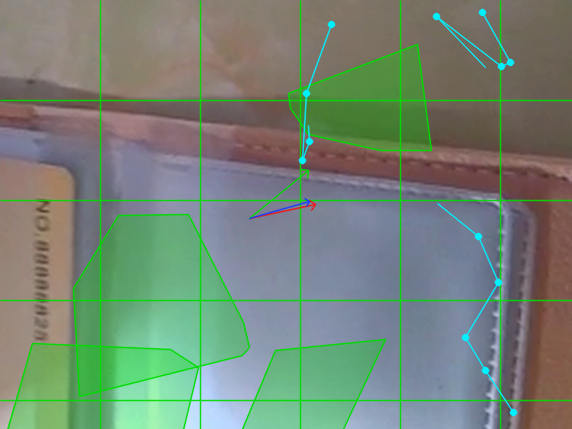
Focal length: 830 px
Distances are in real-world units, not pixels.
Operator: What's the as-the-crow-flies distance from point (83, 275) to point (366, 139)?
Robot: 0.054 m
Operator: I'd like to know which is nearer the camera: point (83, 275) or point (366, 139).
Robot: Point (366, 139)
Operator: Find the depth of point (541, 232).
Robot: 0.106 m
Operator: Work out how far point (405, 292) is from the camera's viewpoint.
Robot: 0.114 m
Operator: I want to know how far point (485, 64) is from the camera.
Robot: 0.109 m
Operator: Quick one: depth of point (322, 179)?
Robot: 0.118 m
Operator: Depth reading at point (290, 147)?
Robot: 0.123 m
